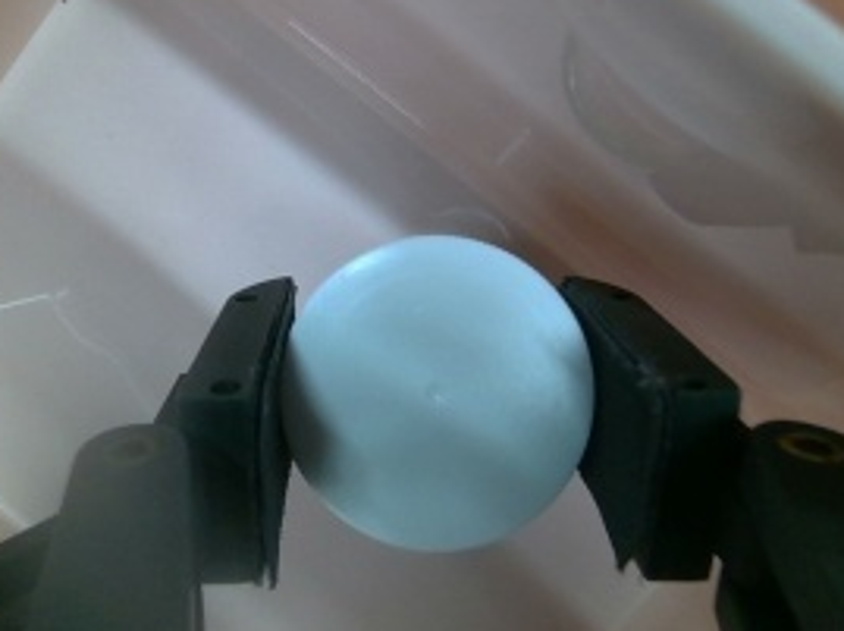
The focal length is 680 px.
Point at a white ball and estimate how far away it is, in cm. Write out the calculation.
Pixel: (437, 372)
Edge pixels: (437, 237), (437, 550)
Apparent size = 550 - 237 = 313 px
True size: about 4.0 cm
Depth = focal length * true size / apparent size = 680 * 4.0 / 313 = 8.7 cm
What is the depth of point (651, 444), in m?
0.074
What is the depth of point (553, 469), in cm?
8.4
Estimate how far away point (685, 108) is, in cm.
15.5
